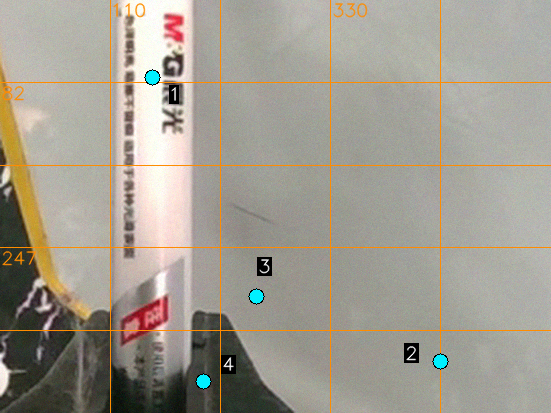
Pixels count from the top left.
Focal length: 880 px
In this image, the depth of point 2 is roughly 215 mm.
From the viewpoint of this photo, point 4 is 104 mm away.
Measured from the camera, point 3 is 225 mm away.
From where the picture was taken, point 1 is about 107 mm away.
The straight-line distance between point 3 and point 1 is 125 mm.
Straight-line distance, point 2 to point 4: 122 mm.
